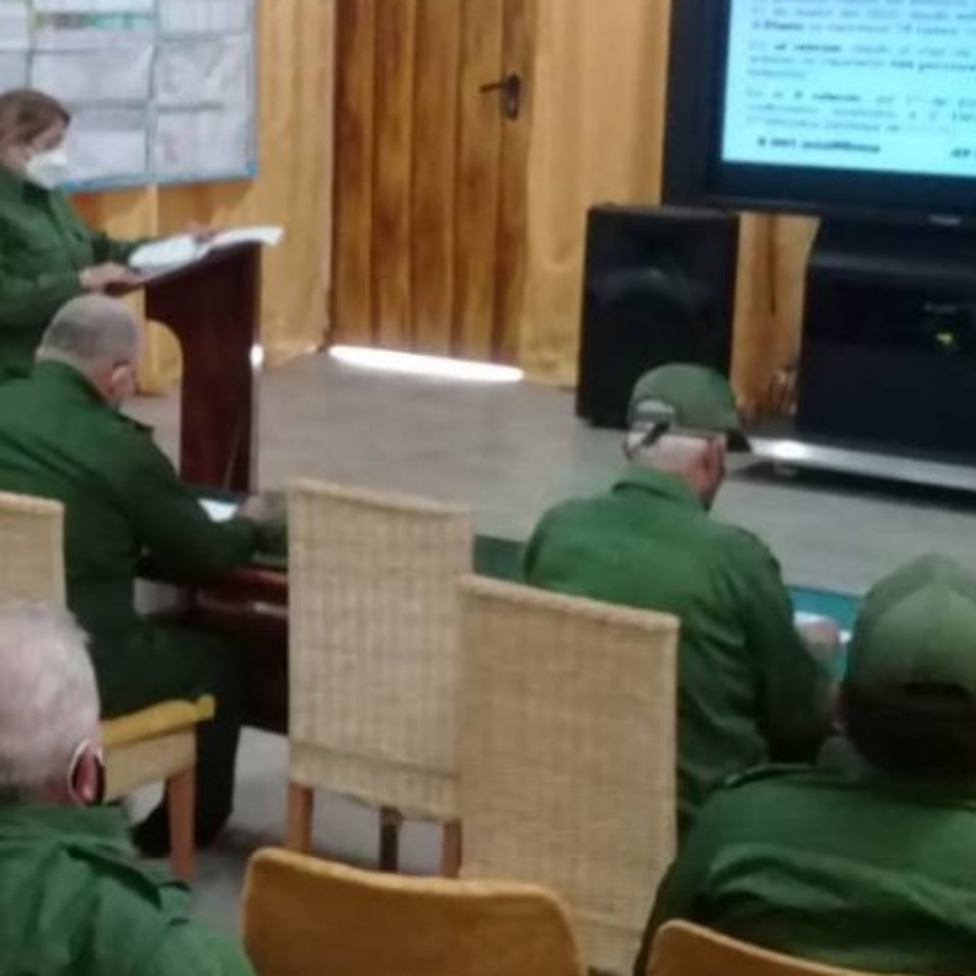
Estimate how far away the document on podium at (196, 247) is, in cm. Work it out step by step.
Edge pixels: (129, 264), (281, 227)
True span ≈ 34.0 cm
Apparent span = √((281 - 129)² + (264 - 227)²) = 156 px
Focal length ≈ 2330 px
Depth = focal length × true span / apparent span = 2330 × 34.0 / 156 = 507.8 cm
